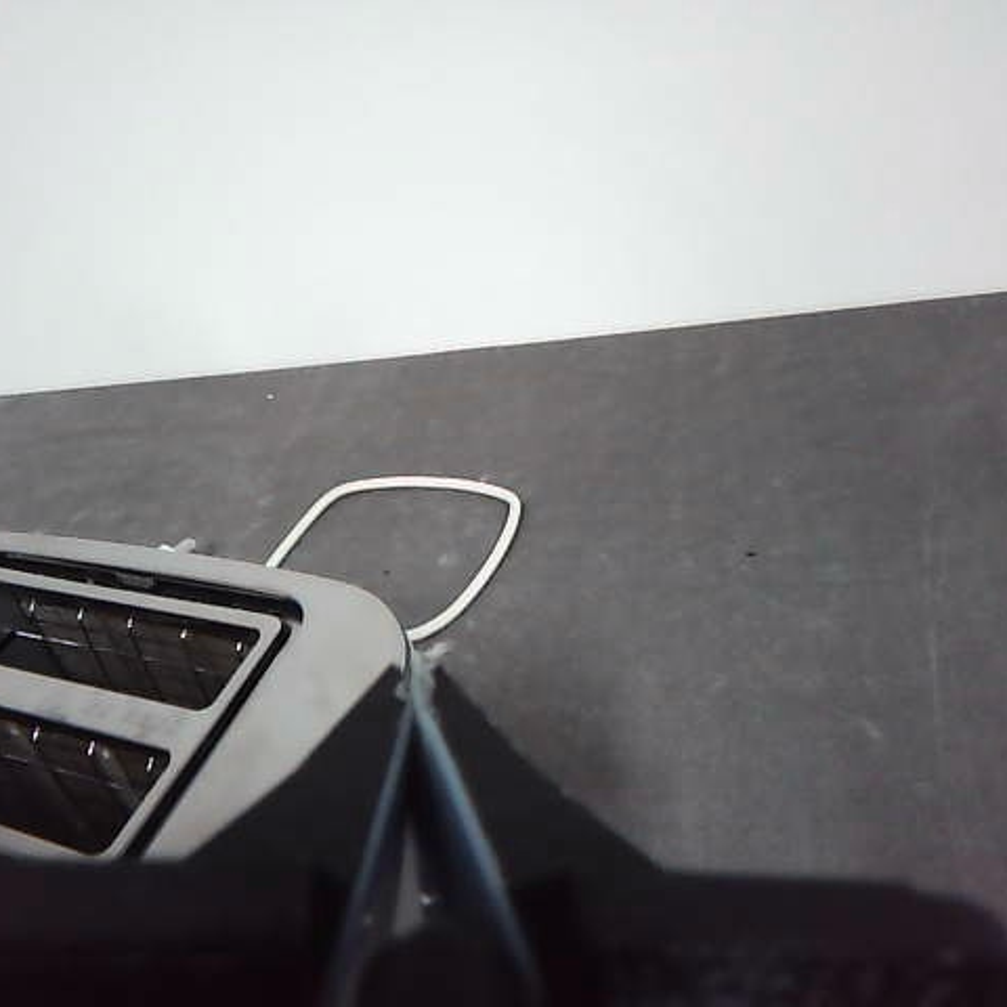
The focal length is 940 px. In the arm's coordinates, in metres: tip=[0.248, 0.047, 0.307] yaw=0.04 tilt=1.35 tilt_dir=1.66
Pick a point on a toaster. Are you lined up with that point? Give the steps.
Toaster: pixel (57, 695)
Where the gripper would land if lowered vertically: below the picture
Gap right in the picture ≈ -0.145 m
Gap up in the picture ≈ 0.127 m
Picture right, in the arm's axes = (cos(yaw), sin(yaw)) = (cos(0.04), sin(0.04)) = (0.999, 0.040)
Picture up, in the arm's axes = (-sin(yaw), cos(yaw)) = (-0.040, 0.999)
Move = gap right × picture right + gap up × picture up = -0.145 × (0.999, 0.040) + 0.127 × (-0.040, 0.999) = (-0.150, 0.121) m
Goal = tip + move = (0.248, 0.047) + (-0.150, 0.121) = (0.098, 0.168) m
Length of the move = √((-0.150)² + 0.121²) = 0.193 m
Lined up (within 0.02 m)? 0.193 ≥ 0.02, so no
